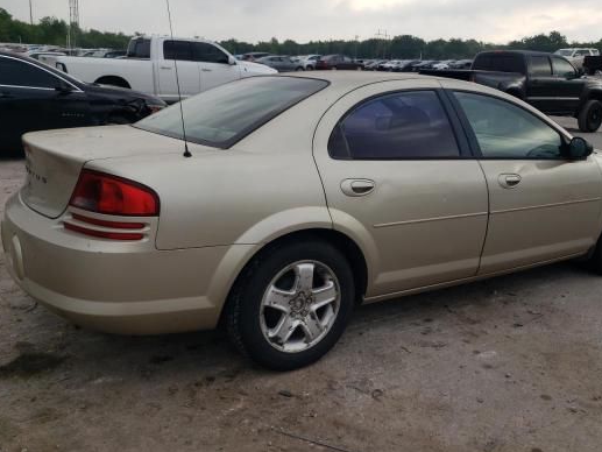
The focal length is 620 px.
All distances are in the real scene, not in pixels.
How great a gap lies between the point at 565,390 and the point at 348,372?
1.06 meters

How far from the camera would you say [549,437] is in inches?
103

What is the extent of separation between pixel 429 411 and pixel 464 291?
1.59 meters

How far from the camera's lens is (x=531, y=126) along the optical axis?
4024 millimetres

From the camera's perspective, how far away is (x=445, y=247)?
3485 mm

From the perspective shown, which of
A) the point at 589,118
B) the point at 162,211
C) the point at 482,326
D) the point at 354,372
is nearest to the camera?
the point at 162,211

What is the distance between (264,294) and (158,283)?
50cm

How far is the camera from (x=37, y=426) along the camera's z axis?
2.64 metres

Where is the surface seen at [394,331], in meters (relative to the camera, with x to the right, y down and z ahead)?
(0.54, 0.61, 3.60)

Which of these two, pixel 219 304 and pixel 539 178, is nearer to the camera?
pixel 219 304

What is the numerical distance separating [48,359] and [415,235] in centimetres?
199

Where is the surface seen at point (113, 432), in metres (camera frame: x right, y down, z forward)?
(-0.78, 0.86, 2.61)

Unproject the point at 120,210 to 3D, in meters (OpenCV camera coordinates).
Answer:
(-0.74, -0.07, 2.60)

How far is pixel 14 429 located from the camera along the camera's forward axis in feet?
8.59

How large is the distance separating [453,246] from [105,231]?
1.91 metres

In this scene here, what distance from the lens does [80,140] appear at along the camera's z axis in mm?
3180

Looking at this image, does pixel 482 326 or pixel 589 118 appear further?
pixel 589 118

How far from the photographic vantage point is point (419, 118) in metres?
3.51

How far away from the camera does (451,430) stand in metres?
2.66

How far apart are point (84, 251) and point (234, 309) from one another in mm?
717

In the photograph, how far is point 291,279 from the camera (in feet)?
9.93

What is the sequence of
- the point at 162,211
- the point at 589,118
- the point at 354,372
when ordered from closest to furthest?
1. the point at 162,211
2. the point at 354,372
3. the point at 589,118

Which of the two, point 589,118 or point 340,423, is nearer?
point 340,423
